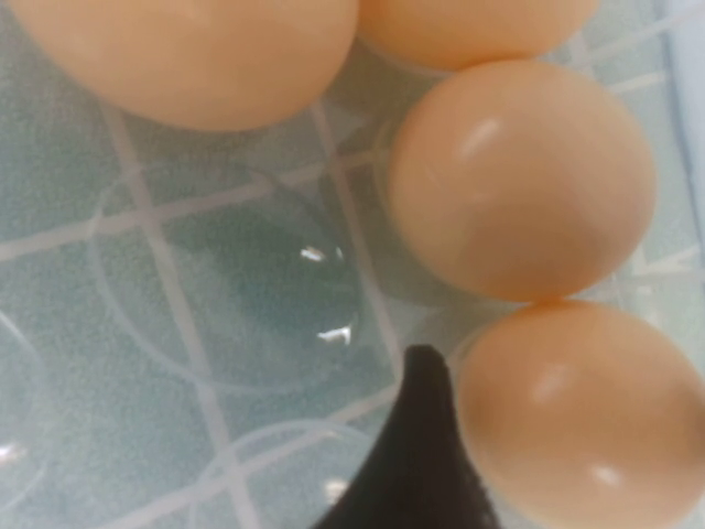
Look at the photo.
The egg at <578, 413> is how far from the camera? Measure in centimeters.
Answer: The camera is 11.5 centimeters from the egg at <578, 413>.
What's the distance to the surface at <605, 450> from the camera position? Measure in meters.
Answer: Its depth is about 0.113 meters.
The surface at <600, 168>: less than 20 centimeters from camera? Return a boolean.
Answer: true
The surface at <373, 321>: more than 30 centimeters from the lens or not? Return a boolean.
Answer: false
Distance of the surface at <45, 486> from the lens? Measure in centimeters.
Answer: The depth is 10.8 centimeters.
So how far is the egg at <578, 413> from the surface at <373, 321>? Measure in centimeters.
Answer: About 4.4 centimeters, straight-line.
